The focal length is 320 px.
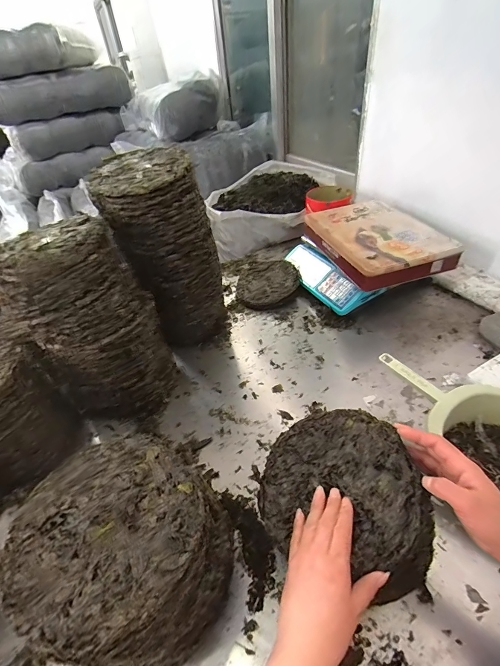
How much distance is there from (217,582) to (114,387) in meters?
0.38

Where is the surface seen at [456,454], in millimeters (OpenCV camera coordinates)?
(237, 139, 369)

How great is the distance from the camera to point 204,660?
406mm

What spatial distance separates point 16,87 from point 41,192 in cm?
58.7

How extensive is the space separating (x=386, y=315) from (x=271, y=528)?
0.68m

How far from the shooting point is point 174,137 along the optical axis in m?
1.81

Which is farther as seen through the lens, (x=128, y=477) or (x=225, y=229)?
(x=225, y=229)

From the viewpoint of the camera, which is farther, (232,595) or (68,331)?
(68,331)

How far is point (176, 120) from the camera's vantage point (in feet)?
5.73

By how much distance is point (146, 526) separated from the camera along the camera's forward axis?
337 mm

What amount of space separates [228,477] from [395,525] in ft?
1.02

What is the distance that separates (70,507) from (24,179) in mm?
2512

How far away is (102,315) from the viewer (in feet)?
1.78

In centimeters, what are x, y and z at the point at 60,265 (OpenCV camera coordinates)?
(-29.1, -10.3, 49.4)

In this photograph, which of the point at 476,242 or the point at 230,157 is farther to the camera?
the point at 230,157

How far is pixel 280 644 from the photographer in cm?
29.3

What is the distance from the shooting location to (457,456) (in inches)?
14.49

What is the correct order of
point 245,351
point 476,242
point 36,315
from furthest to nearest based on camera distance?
point 476,242
point 245,351
point 36,315

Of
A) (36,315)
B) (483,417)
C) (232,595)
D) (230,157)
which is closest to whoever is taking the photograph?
(232,595)

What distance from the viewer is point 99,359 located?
1.886 ft

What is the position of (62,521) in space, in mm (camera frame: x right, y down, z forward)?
(-199, 200, 341)

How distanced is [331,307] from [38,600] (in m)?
0.82

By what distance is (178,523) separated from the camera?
1.113 ft
